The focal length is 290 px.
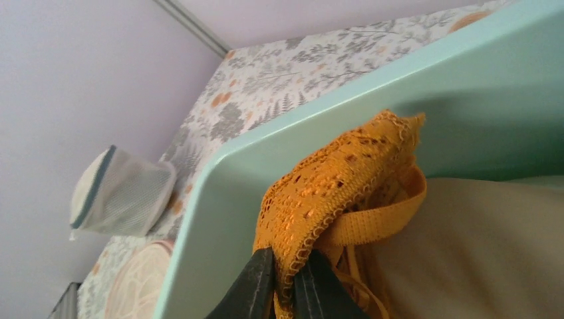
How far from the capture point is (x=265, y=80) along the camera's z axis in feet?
1.72

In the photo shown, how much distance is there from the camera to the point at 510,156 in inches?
5.12

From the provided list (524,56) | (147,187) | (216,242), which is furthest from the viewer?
(147,187)

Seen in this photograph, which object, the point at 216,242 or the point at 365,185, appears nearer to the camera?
the point at 365,185

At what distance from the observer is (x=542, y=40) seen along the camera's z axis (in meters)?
0.09

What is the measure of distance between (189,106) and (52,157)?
33.5 cm

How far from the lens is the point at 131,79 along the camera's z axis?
2.272 ft

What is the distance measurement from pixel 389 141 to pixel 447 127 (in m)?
0.06

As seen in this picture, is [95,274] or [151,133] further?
[151,133]

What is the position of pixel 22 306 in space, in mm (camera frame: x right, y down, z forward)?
(-628, 348, 683)

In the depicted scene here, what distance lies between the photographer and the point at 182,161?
24.03 inches

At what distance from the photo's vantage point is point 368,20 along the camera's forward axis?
0.39m

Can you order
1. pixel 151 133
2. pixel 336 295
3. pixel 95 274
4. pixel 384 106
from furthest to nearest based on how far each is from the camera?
pixel 151 133 > pixel 95 274 > pixel 384 106 > pixel 336 295

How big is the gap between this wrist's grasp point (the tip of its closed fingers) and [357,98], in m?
0.07

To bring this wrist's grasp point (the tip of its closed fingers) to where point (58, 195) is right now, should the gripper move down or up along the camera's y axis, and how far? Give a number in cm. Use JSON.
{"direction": "down", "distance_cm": 4.4}

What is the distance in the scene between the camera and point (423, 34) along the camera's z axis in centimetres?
31.1

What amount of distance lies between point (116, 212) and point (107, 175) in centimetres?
6.7

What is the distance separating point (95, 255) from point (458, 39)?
0.90 m

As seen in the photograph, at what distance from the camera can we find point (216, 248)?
6.55 inches

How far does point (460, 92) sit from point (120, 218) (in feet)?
1.76

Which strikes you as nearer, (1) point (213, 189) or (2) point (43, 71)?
(1) point (213, 189)

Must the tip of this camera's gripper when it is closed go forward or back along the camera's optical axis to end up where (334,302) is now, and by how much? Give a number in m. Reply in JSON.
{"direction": "back", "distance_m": 0.036}

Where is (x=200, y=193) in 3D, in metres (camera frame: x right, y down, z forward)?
(-0.049, 0.019, 0.169)

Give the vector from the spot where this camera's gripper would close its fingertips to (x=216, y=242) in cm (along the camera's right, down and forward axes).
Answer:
(-4.1, 1.3, 7.2)

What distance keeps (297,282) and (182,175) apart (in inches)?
21.44

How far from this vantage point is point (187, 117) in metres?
0.72

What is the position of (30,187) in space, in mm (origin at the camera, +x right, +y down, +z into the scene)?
(-567, 58, 634)
